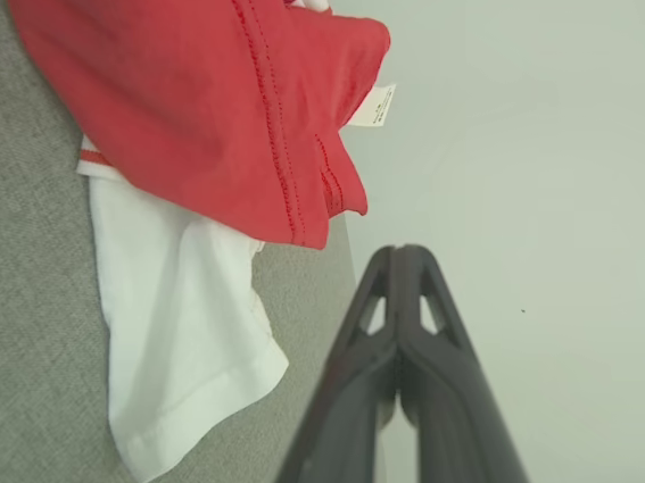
(1) For this image, determine the depth of pixel (552, 85). Use cm. Return JSON.
Solution: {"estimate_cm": 56.0}
(2) For this image, determine the depth of pixel (102, 102). Use cm. Return JSON.
Solution: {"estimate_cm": 16.7}
(3) For this image, determine the depth of the garment at (189, 40). Use cm. Return JSON.
Solution: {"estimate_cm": 15.6}
